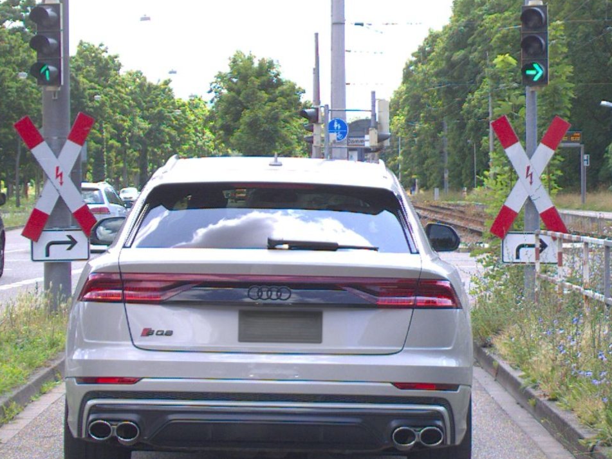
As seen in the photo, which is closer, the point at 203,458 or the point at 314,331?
the point at 314,331

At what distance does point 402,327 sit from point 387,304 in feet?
0.45

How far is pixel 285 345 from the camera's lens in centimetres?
987

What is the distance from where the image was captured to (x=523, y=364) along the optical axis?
17.6 m

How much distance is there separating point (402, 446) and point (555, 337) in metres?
6.91

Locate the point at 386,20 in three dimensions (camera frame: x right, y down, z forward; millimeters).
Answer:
(2097, -5411, 57294)

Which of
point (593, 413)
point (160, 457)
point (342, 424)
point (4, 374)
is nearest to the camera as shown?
point (342, 424)

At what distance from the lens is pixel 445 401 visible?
9.97 m

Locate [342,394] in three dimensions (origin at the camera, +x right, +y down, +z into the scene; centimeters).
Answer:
(17, 73, 988)

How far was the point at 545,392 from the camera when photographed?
15787 millimetres

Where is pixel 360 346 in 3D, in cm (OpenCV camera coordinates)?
(25, 52, 993)

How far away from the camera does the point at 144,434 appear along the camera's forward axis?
32.4 feet

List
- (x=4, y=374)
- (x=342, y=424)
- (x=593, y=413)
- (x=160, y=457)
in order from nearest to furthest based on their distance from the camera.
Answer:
(x=342, y=424) → (x=160, y=457) → (x=593, y=413) → (x=4, y=374)

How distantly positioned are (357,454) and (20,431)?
13.0ft

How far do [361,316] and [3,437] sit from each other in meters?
3.67

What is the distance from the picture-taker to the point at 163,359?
32.7ft

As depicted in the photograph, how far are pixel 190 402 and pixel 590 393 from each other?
191 inches

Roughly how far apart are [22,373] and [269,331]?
19.2 ft

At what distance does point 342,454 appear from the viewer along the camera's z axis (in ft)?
32.9

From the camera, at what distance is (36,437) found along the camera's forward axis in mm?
13296

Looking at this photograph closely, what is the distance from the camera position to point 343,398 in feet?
32.4

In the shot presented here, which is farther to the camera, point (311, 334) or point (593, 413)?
point (593, 413)

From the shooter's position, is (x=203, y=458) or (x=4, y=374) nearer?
(x=203, y=458)
